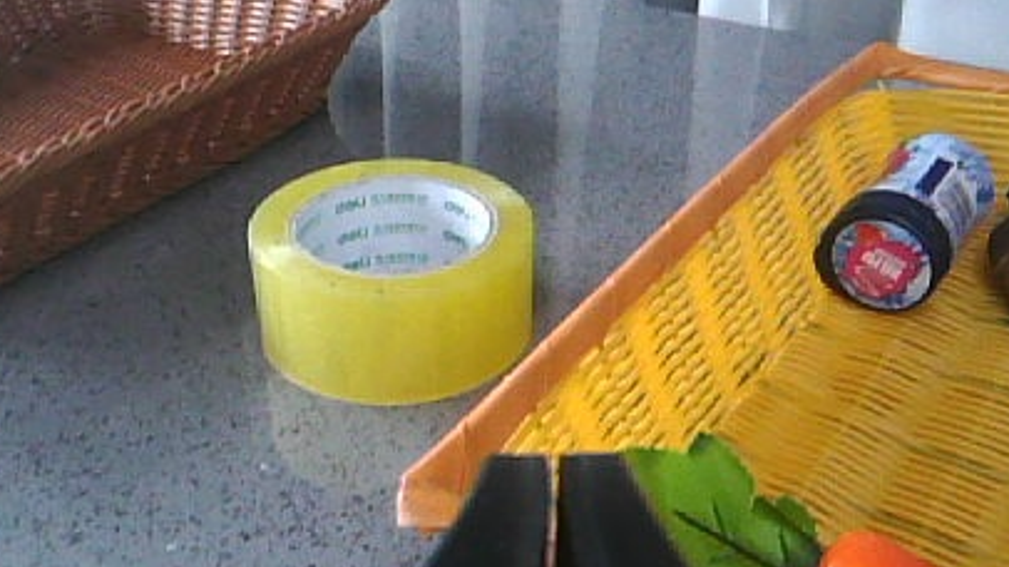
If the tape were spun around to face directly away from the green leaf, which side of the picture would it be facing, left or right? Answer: left
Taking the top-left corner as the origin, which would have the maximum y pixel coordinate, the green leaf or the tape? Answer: the green leaf
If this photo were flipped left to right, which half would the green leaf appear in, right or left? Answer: left
